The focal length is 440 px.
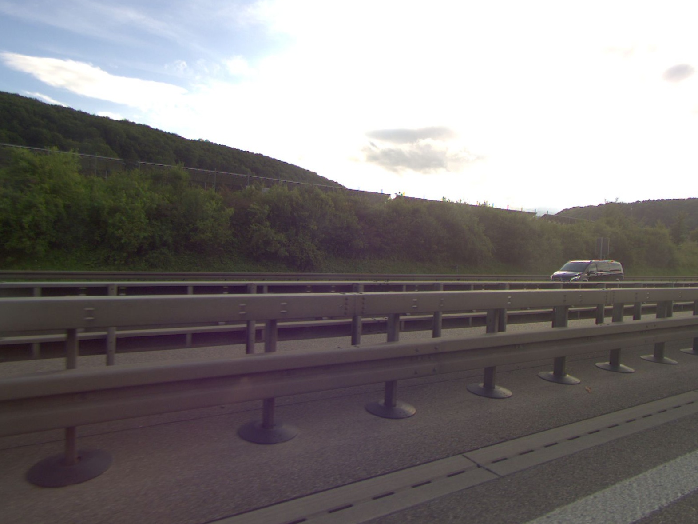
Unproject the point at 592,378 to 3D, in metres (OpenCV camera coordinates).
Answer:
(3.10, 1.42, 5.55)

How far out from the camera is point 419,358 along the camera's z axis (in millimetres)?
3947

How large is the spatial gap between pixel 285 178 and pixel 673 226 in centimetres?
6682

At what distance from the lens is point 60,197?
21.9 m

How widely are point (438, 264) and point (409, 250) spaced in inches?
97.7

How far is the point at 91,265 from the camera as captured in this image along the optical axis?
21.9 meters

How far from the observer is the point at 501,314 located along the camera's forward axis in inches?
265

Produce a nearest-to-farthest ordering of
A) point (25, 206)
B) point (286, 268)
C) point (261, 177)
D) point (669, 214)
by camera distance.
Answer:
point (25, 206)
point (286, 268)
point (261, 177)
point (669, 214)

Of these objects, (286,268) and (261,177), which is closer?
(286,268)

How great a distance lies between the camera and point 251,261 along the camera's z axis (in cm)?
2639

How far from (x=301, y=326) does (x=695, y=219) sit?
3878 inches

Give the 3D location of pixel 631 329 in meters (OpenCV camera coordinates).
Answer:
(3.88, 0.89, 6.01)

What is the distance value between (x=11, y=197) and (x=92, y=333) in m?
22.7

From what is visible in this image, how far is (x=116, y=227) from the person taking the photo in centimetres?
2173

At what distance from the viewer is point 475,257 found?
36.6 metres

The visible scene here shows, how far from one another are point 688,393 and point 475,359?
9.61 feet

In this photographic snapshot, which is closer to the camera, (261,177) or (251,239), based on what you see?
(251,239)

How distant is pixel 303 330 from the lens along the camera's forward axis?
520 cm

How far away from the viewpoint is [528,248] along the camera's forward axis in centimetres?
3932

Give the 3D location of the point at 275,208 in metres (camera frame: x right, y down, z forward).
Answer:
(-4.79, -3.34, 28.53)

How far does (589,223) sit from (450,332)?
53.9 m

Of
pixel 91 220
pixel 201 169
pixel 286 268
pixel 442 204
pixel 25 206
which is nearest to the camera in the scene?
pixel 25 206
